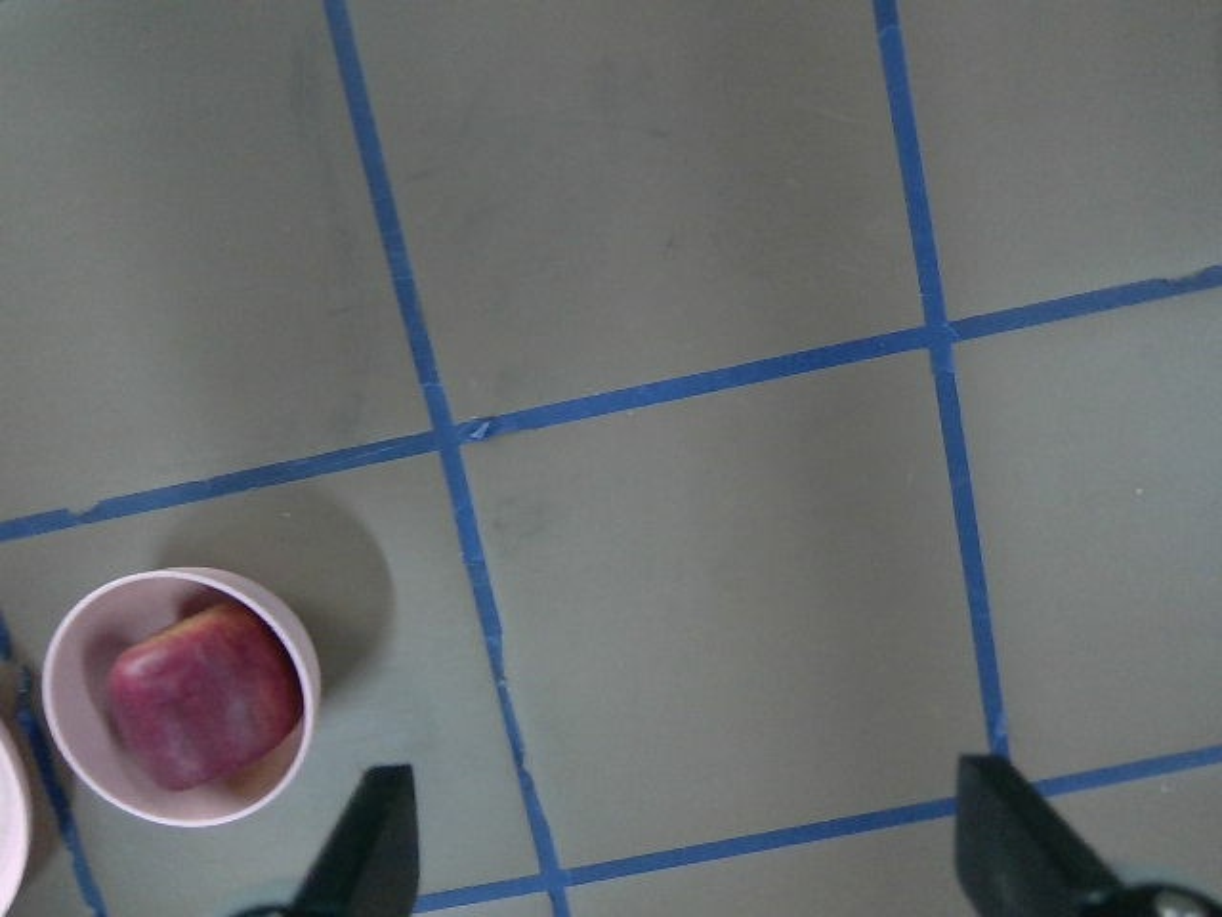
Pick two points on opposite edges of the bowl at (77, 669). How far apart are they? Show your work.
True span: about 12.7 cm
Opposite edges: (42, 697), (319, 697)
Span in the image = 319 - 42 = 277 px
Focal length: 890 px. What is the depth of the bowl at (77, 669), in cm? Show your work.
Depth = focal length * true span / span in the image = 890 * 12.7 / 277 = 40.8 cm
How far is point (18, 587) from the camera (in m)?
0.438
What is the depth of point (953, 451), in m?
0.417
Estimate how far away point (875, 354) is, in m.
0.409
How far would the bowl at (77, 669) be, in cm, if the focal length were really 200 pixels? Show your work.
Depth = focal length * true span / span in the image = 200 * 12.7 / 277 = 9.2 cm
